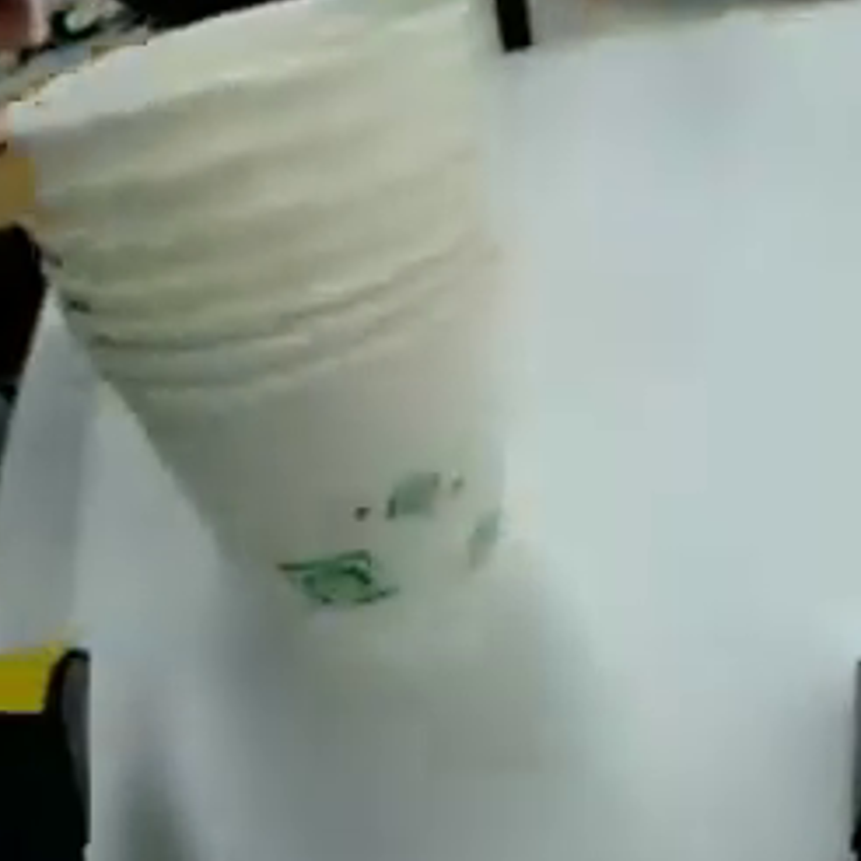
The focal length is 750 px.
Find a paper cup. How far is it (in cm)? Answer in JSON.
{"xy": [344, 474], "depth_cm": 10.9}
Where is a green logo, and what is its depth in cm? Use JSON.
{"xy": [344, 579], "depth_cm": 12.7}
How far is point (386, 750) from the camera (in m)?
0.123
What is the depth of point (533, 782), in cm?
11.3
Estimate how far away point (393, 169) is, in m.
0.087
